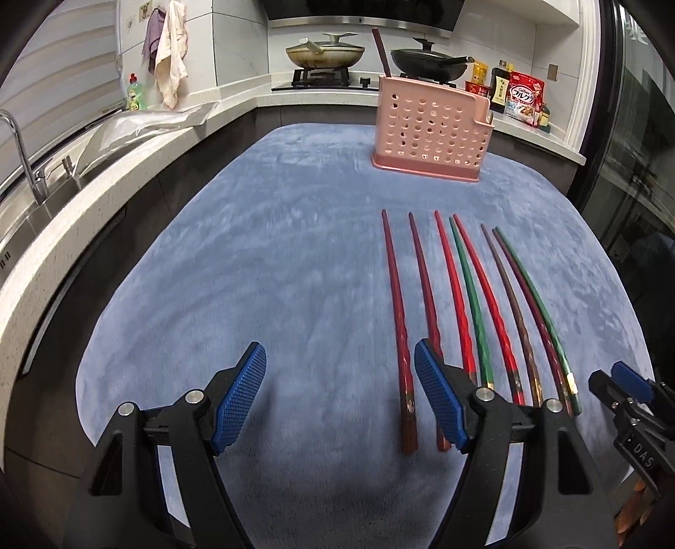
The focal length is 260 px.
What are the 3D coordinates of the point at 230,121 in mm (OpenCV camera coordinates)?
(-285, -402, 558)

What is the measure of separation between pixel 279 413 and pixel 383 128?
0.366 meters

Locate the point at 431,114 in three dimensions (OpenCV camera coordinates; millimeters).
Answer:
(131, -225, 299)

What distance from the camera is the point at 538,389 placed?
0.143m

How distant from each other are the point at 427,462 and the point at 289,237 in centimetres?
22.5

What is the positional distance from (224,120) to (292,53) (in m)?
0.513

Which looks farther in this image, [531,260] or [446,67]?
[446,67]

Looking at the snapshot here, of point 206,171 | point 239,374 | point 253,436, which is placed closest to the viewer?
point 239,374

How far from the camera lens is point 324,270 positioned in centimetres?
22.3

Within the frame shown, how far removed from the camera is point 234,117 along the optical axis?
577 mm

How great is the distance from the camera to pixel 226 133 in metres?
0.575

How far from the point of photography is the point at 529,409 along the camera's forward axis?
0.208 ft

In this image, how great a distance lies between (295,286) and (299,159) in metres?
0.264

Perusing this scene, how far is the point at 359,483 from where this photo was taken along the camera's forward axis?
11.3cm

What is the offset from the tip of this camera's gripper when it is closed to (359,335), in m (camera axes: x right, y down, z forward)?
(0.015, 0.009, 0.051)

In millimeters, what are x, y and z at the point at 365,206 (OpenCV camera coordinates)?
(32, -79, 294)

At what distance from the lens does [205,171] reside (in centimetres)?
52.2

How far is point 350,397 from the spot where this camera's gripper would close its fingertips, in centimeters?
4.8

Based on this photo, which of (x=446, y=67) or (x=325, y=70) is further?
(x=325, y=70)

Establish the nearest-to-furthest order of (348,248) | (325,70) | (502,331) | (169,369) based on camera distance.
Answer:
(169,369) < (502,331) < (348,248) < (325,70)

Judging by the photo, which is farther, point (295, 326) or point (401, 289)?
point (401, 289)

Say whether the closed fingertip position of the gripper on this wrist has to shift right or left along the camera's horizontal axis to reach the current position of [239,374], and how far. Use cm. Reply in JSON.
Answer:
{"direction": "left", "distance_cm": 3.7}

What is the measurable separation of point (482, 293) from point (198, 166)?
587 millimetres

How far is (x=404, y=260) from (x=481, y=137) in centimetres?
26.7

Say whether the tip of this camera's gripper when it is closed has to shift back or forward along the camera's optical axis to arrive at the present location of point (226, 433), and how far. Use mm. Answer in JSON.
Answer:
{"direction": "back", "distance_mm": 65}

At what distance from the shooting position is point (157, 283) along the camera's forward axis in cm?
20.5

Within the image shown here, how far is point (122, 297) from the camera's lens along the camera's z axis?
7.55 inches
